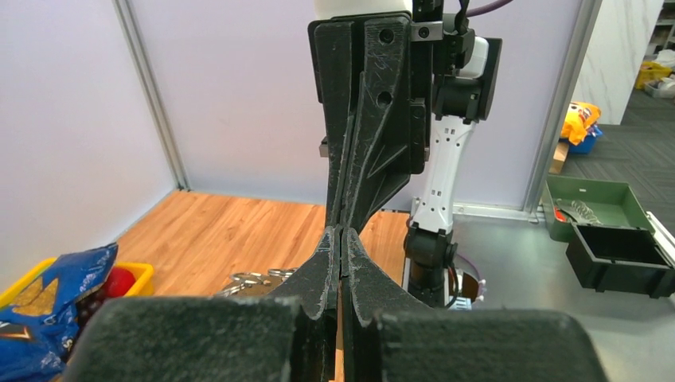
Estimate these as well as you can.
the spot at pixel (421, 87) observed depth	21 centimetres
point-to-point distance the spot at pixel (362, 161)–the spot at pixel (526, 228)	78 centimetres
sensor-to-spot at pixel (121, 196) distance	89 centimetres
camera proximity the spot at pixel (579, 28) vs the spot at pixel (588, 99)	the spot at pixel (579, 28)
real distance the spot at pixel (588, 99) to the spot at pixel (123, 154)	405 centimetres
